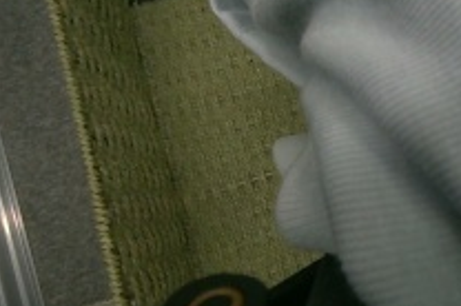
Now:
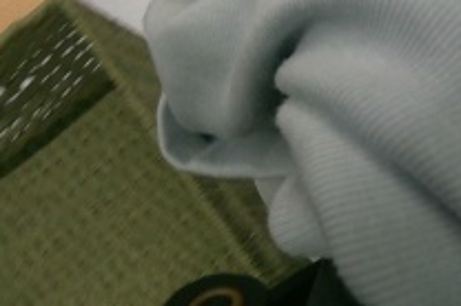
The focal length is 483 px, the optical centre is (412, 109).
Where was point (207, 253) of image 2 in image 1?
hidden
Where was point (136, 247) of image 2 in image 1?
hidden
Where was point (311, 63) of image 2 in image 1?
moved
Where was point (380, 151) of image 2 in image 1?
moved
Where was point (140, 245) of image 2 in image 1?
hidden
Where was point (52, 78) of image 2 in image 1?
out of view
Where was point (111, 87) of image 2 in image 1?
out of view
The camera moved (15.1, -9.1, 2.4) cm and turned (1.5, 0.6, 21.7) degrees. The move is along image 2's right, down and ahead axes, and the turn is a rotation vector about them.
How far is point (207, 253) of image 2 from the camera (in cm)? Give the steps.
Same point in image 1: hidden, so can't triangulate
Depth by eye ≈ 38.6 cm
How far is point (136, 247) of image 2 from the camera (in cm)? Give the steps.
Same point in image 1: hidden, so can't triangulate
Depth by eye ≈ 38.7 cm
